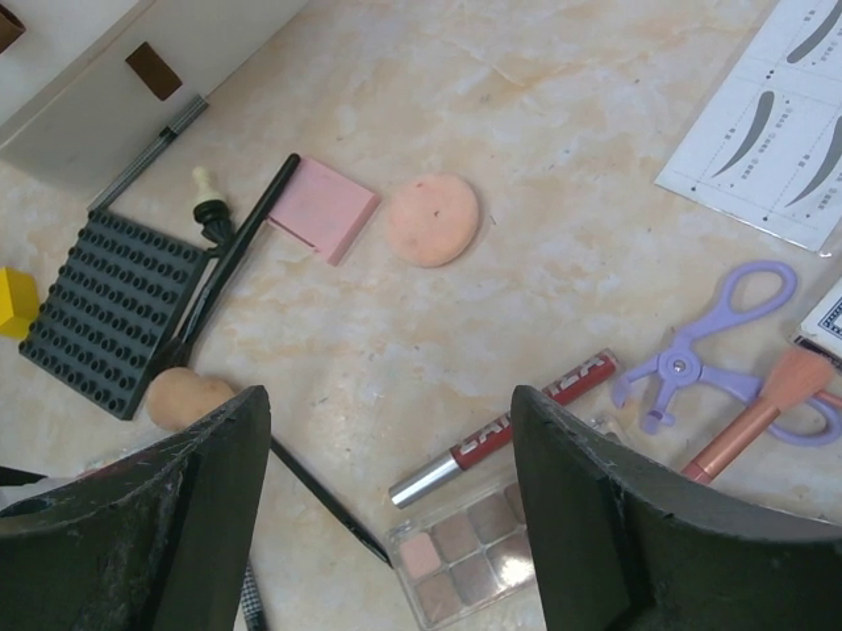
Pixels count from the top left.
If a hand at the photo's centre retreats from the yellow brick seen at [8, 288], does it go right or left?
right
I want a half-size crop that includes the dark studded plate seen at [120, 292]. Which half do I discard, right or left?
right
